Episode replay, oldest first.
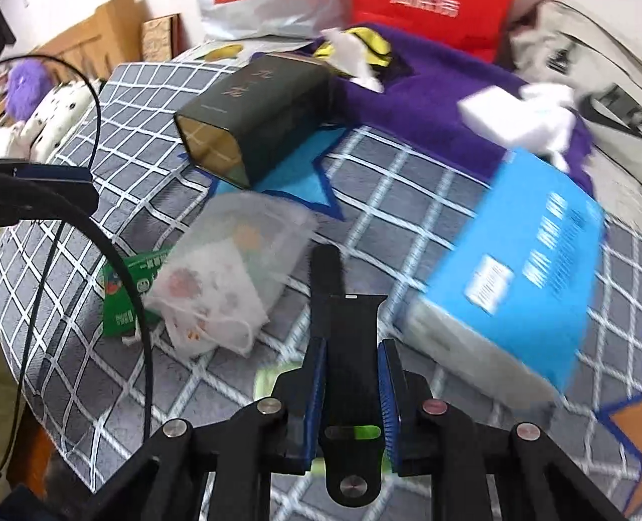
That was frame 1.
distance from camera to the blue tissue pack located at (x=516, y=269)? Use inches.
5.0 in
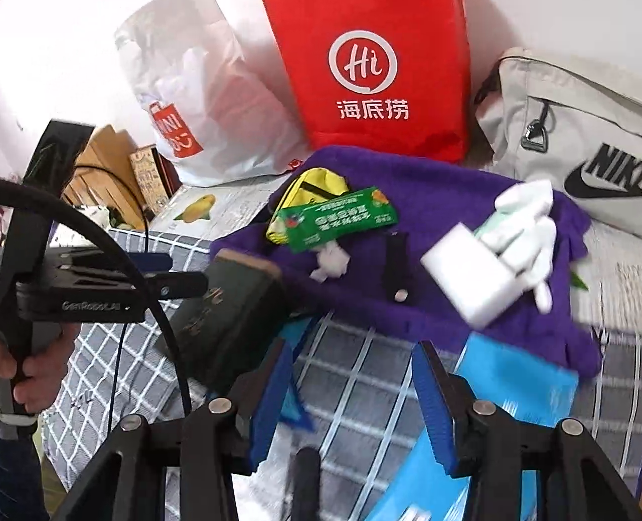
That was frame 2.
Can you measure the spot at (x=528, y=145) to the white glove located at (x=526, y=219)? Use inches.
4.5 in
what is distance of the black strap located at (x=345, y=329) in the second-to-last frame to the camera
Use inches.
4.7 in
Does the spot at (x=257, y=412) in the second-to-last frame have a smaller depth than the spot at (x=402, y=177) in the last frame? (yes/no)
yes
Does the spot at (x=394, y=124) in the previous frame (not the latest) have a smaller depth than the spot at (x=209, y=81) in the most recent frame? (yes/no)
yes
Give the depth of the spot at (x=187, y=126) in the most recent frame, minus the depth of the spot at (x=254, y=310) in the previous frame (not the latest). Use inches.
7.9 in
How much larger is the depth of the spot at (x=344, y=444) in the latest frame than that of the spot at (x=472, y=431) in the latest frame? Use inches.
5.7 in
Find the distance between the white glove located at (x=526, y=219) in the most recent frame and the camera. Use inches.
8.9 in
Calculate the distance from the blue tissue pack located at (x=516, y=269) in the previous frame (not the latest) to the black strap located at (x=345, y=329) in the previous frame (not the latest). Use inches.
3.5 in
